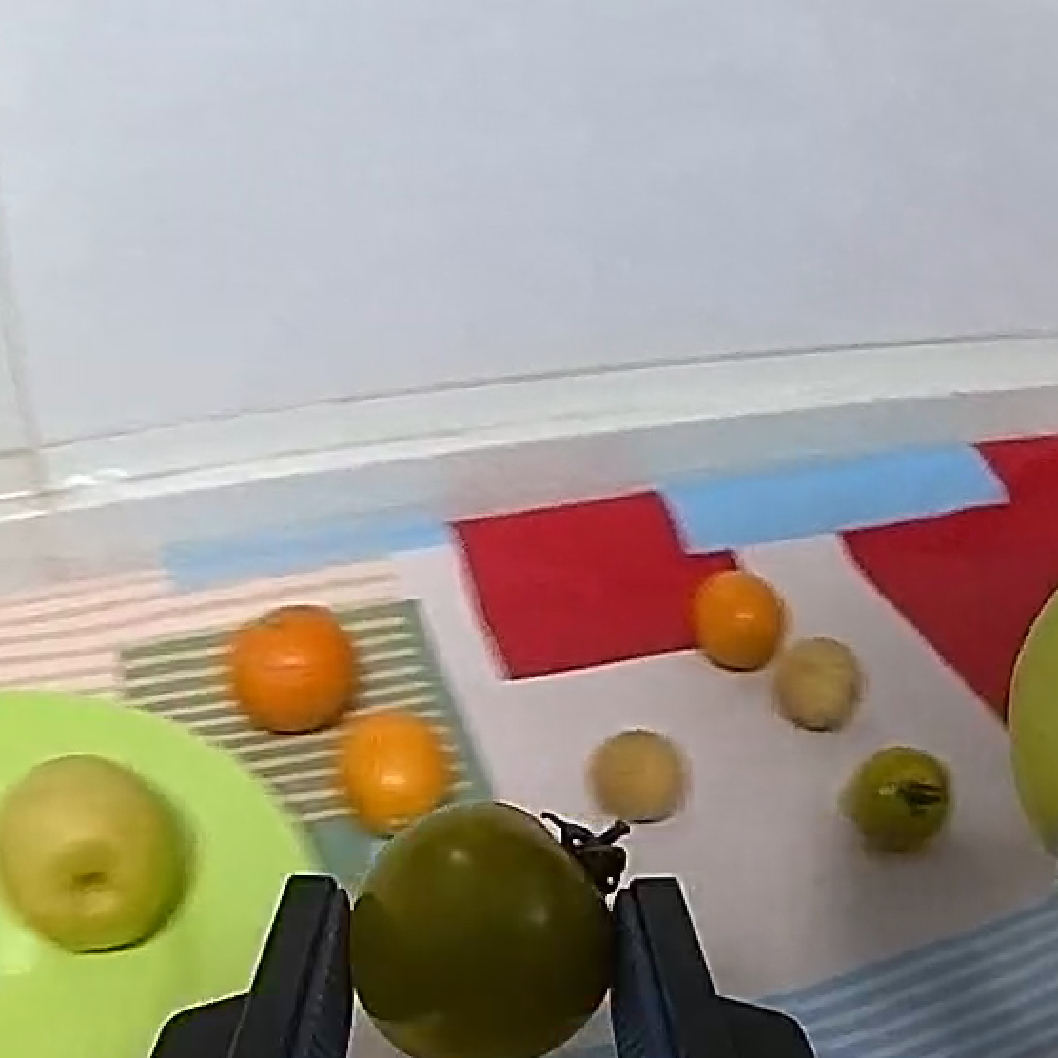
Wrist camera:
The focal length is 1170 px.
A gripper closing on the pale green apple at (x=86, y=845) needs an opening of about 2 inches.
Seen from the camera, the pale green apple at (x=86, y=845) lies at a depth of 10 inches.
